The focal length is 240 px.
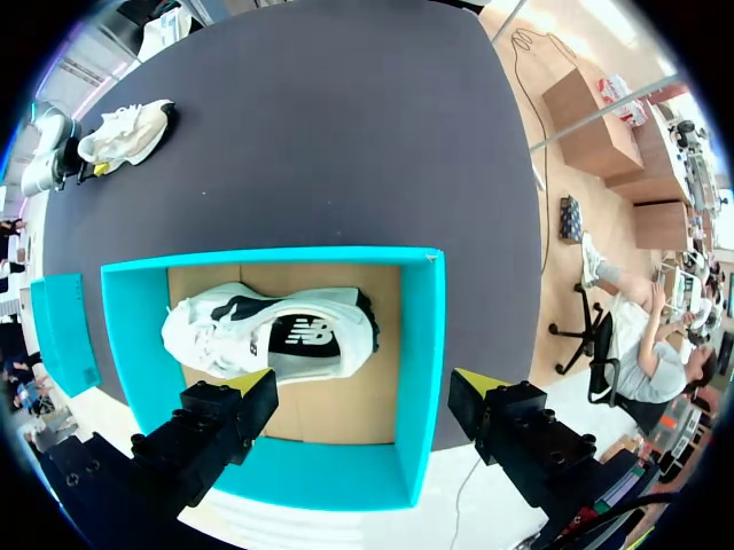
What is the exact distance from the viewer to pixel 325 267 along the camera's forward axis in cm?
30.0

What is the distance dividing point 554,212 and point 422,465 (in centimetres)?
151.6

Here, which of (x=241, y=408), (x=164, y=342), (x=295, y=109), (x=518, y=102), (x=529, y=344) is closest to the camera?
(x=241, y=408)

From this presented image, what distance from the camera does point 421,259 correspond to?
176 millimetres

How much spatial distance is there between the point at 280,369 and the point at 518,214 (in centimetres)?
38.7

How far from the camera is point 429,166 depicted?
0.298m

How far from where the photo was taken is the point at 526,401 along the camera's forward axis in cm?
6.1

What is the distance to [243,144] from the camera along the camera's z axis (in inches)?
11.21

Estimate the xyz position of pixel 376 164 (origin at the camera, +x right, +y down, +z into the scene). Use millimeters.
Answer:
(16, -154, 295)

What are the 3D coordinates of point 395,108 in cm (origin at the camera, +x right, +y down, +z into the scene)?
(4.4, -25.3, 28.8)

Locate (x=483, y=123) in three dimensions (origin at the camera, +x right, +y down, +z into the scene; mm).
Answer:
(190, -253, 294)

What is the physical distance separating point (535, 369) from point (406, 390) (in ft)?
4.489

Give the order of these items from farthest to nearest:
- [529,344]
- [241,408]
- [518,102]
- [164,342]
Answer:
[518,102] → [529,344] → [164,342] → [241,408]

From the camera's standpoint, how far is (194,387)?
67mm

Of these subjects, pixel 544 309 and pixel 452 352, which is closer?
pixel 452 352

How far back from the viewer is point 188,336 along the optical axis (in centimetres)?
21.8

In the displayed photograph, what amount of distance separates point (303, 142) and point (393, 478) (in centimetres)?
47.6

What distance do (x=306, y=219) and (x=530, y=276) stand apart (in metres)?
0.342

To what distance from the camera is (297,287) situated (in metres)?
0.300

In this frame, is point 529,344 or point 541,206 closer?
point 529,344

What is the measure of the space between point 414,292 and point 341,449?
272mm

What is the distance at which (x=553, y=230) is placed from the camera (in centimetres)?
108.6

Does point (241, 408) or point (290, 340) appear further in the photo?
point (290, 340)
